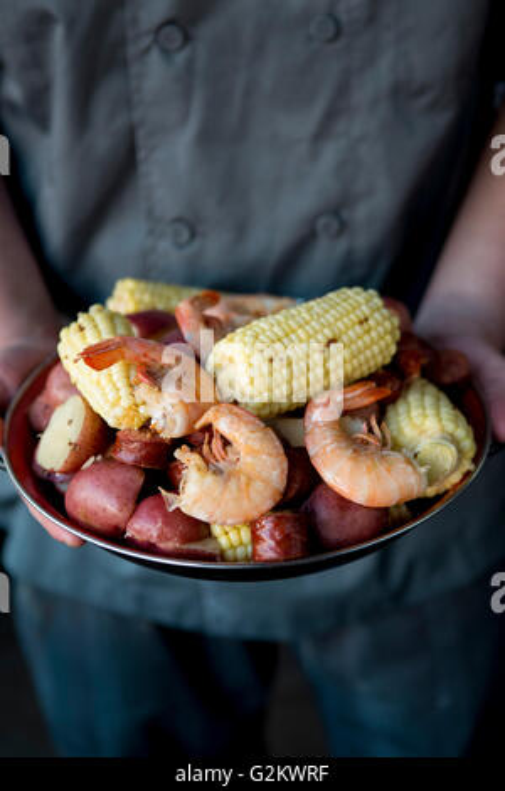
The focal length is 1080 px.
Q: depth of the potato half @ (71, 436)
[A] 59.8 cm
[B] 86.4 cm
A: [A] 59.8 cm
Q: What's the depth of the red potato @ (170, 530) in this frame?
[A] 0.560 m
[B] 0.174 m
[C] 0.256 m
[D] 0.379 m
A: [A] 0.560 m
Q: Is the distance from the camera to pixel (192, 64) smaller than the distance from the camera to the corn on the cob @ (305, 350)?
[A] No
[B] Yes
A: [A] No
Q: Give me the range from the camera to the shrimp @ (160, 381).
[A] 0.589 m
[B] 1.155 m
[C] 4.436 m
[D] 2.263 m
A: [A] 0.589 m
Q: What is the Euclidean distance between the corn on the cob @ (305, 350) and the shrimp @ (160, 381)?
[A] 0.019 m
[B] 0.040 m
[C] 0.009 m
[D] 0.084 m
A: [D] 0.084 m
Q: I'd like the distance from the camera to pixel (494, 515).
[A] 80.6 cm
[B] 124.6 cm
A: [A] 80.6 cm
